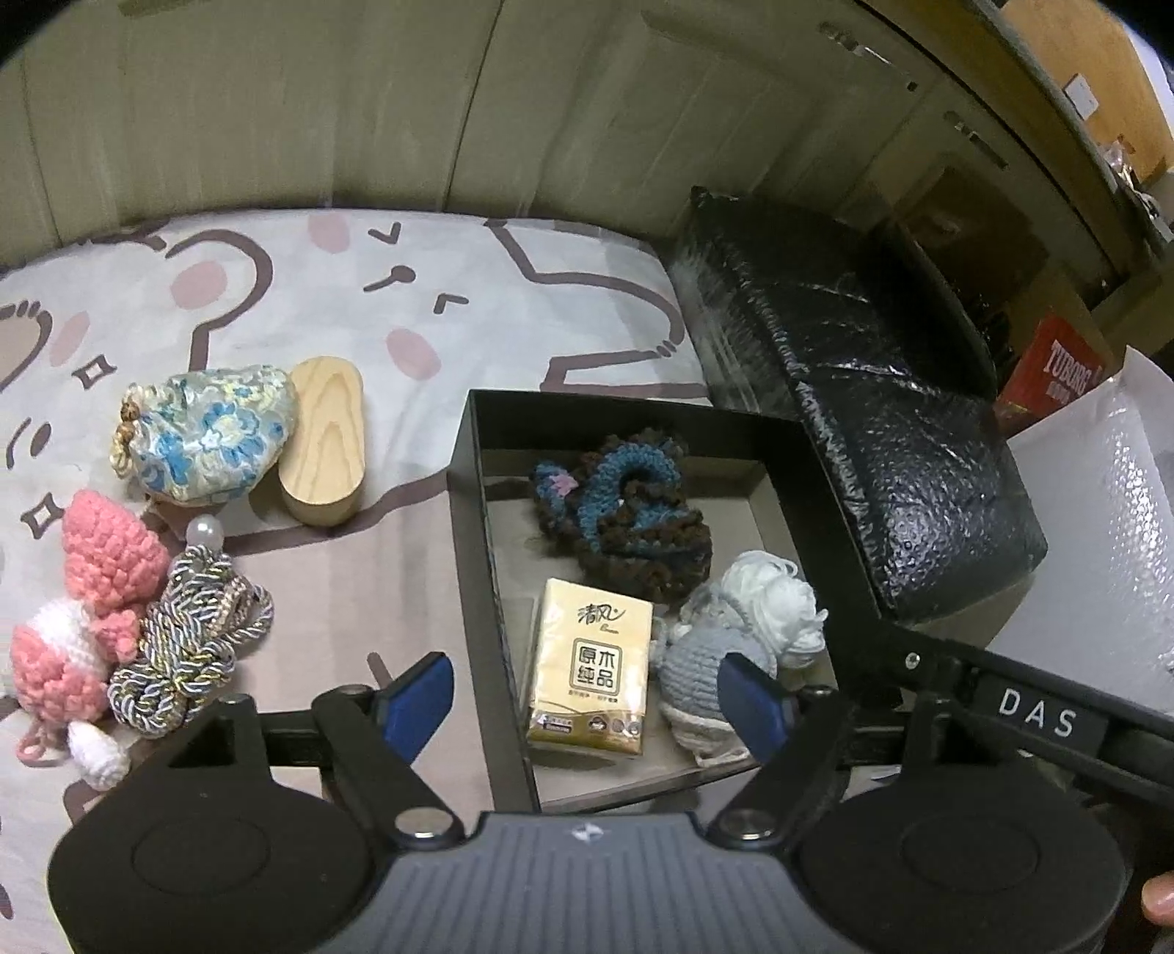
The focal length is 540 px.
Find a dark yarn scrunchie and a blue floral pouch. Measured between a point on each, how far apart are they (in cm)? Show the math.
Dark yarn scrunchie: at (629, 525), depth ≈ 24.8 cm
Blue floral pouch: at (197, 439), depth ≈ 18.2 cm
Gap in the image plane ≈ 18.9 cm
Depth gap = 24.8 - 18.2 = 6.6 cm
Straight-line distance = √(gap in the image plane² + depth gap²) = √(18.9² + 6.6²) = 20.0 cm
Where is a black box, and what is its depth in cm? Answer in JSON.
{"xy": [760, 488], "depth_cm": 32.6}
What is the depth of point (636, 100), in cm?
30.6
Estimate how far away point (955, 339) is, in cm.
35.9
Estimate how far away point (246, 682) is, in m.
0.19
